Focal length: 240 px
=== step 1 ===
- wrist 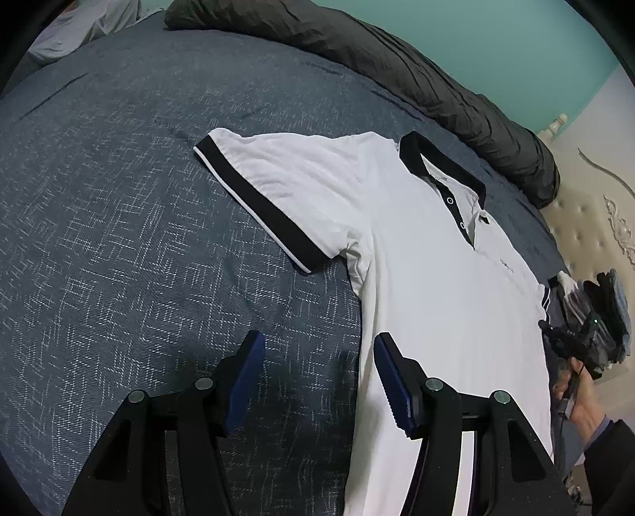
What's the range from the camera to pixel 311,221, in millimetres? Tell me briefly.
Close to 192 millimetres.

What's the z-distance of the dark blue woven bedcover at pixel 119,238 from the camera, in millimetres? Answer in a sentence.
It's 133 millimetres away.

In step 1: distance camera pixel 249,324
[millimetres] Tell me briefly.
Close to 152 millimetres.

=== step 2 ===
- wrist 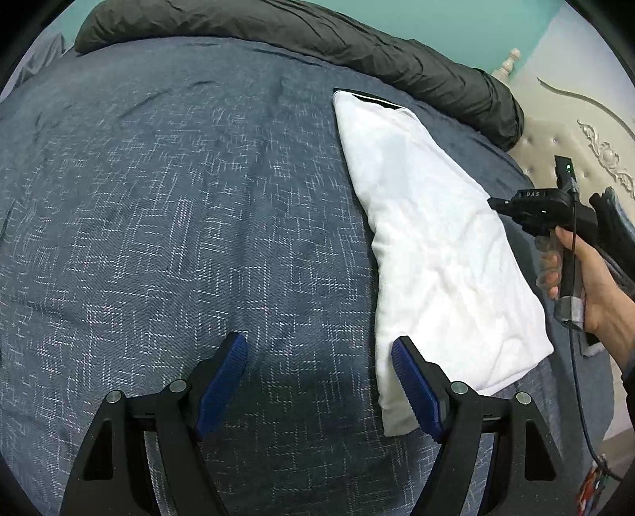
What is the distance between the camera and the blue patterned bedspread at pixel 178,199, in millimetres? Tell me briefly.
About 149 millimetres.

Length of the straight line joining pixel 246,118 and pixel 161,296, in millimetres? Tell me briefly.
Just about 226 millimetres.

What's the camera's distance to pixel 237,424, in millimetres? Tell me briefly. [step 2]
Roughly 97 millimetres from the viewpoint.

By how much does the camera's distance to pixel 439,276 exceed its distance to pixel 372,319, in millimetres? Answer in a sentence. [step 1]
Pixel 439,276 sits 69 millimetres further back.

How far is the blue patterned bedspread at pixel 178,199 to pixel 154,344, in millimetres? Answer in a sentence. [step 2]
They're about 102 millimetres apart.

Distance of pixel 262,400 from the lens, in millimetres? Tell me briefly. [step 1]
136 millimetres.

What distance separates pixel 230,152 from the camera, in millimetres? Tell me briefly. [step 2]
About 194 millimetres from the camera.

